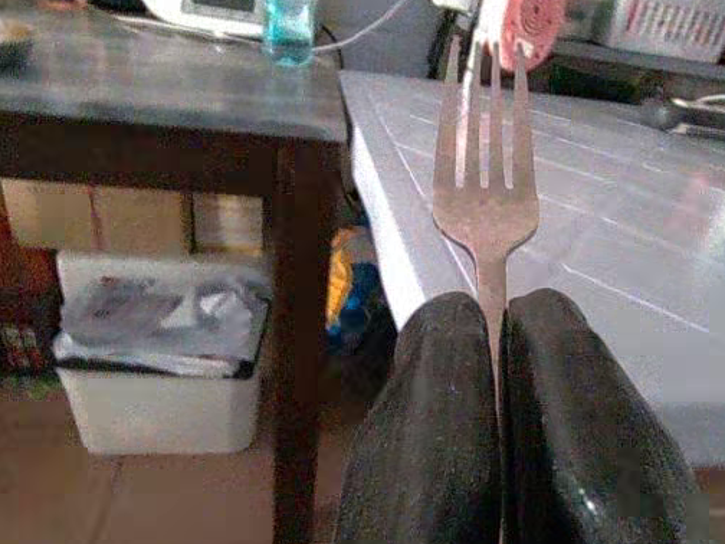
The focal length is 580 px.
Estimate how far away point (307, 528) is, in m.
0.93
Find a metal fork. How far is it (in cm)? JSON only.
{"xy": [485, 215], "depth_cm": 12.9}
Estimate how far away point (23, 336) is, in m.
1.13
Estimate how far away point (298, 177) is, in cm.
61.3
